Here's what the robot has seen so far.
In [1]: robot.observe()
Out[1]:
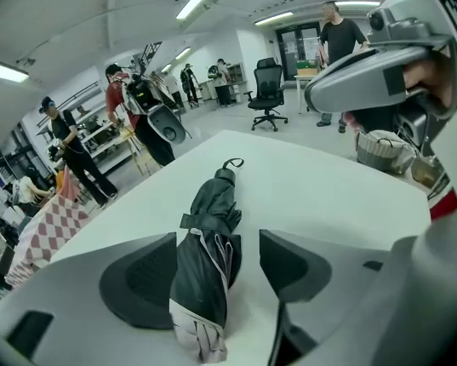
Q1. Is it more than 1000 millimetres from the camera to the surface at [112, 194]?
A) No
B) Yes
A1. B

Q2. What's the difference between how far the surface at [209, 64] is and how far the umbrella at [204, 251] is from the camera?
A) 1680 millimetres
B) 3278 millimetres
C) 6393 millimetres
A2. B

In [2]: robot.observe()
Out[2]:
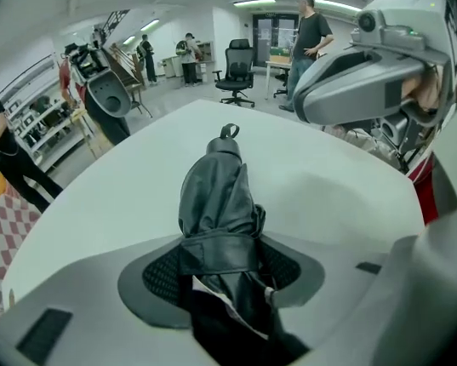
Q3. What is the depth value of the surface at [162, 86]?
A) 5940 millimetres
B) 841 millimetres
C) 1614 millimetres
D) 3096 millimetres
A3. D

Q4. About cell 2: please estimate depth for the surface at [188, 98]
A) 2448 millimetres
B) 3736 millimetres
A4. A

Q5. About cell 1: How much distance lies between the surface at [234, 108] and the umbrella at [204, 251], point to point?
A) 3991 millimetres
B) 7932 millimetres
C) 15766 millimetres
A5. A

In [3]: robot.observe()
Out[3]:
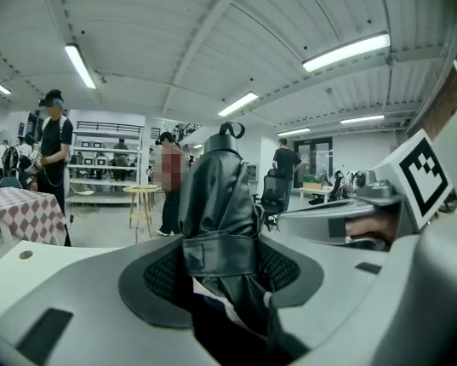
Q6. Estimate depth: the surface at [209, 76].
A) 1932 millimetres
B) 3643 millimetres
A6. A

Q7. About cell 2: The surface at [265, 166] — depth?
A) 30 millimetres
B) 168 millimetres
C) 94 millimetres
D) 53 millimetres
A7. B

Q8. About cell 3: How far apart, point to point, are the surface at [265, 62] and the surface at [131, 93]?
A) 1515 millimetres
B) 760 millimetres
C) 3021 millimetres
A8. C

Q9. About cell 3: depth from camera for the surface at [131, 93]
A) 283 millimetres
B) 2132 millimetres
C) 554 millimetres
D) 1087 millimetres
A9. B

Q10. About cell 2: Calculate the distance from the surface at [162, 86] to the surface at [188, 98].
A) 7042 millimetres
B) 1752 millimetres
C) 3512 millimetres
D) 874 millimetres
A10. B

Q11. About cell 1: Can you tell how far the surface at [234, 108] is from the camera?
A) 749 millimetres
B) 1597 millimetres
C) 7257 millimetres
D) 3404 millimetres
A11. D

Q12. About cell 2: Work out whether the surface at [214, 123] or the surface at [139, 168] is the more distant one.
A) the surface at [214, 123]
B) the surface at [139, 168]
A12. A

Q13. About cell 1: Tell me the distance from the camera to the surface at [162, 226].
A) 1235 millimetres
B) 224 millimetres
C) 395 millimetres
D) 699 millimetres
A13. B

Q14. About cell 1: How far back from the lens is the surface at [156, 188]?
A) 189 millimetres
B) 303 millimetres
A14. B

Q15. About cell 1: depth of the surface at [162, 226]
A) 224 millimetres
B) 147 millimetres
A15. A

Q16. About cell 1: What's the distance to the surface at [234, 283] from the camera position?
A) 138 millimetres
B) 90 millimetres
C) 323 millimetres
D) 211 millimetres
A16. A

